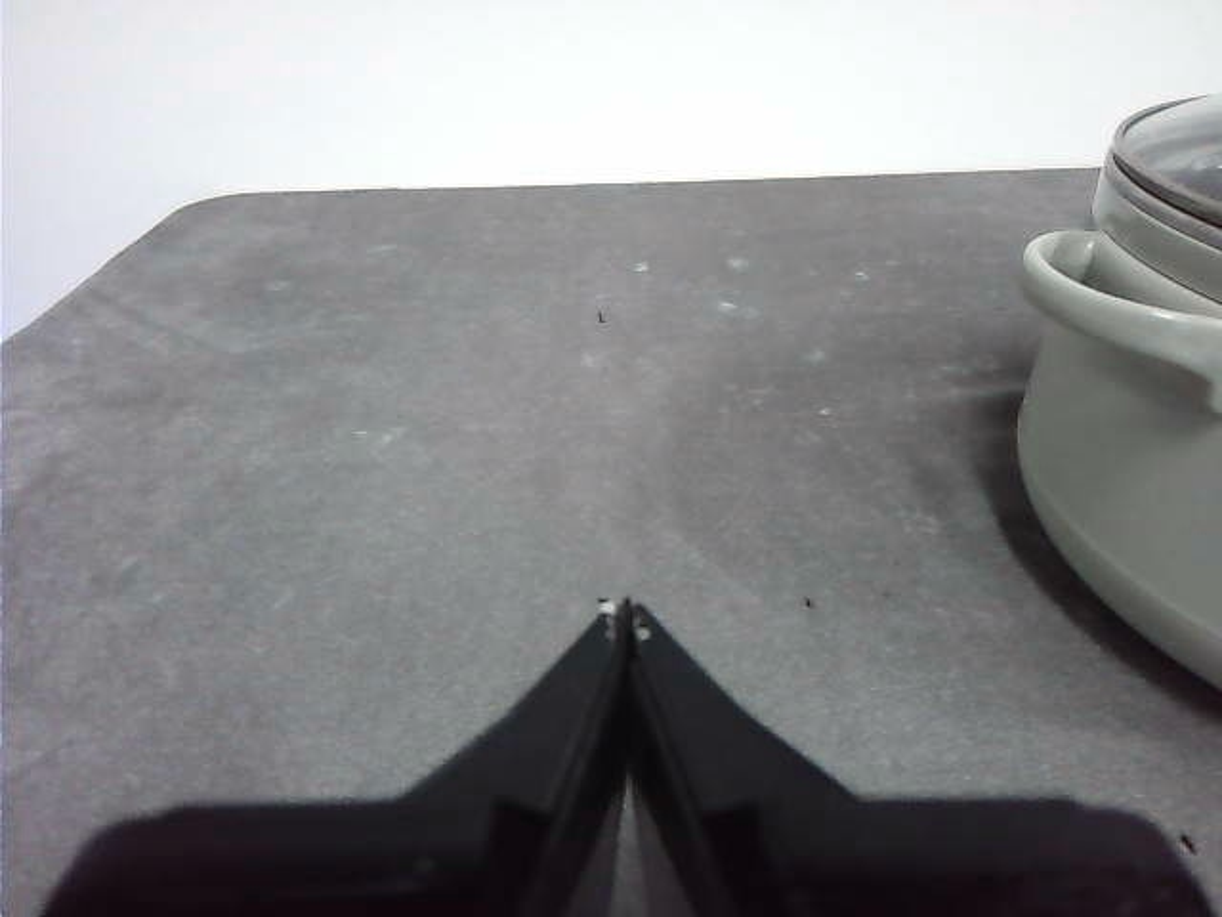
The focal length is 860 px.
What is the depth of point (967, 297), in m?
0.532
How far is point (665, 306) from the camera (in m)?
0.536
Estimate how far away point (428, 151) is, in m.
0.739
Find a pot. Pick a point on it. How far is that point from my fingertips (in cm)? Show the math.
Where the fingertips would meet: at (624, 634), depth ≈ 13.3 cm
Pot: at (1127, 440), depth ≈ 25.6 cm
Forward = object depth - fingertip depth = 25.6 - 13.3 = 12.3 cm
Right of the fingertips ≈ 14.8 cm
Down from the fingertips ≈ -3.3 cm
Total distance = sqrt(forward^2 + right^2 + down^2) = sqrt(12.3^2 + 14.8^2 + (-3.3)^2) = 19.5 cm
